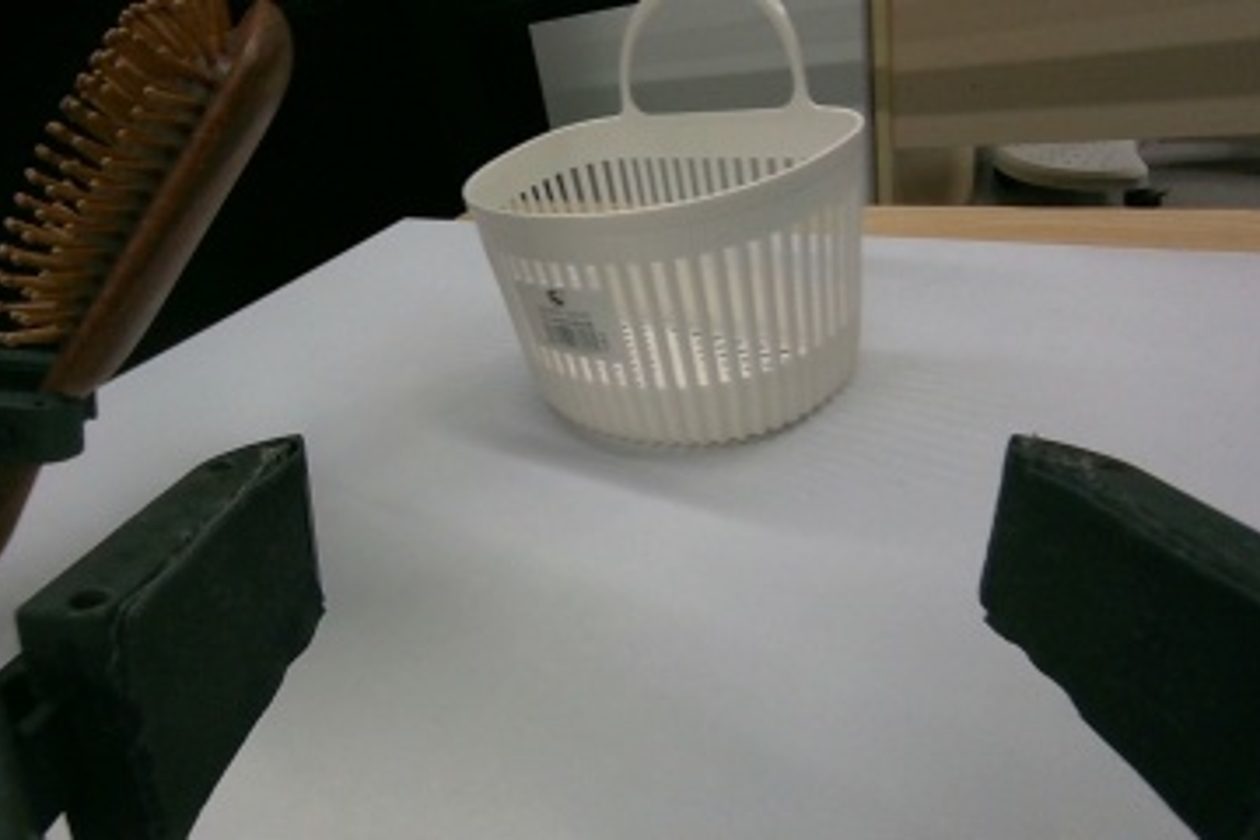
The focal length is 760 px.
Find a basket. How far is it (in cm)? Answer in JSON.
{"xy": [680, 278], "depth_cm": 25.0}
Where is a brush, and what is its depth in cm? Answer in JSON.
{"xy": [117, 211], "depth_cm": 21.5}
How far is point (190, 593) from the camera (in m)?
0.07
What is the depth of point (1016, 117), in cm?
125.9
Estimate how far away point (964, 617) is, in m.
0.20
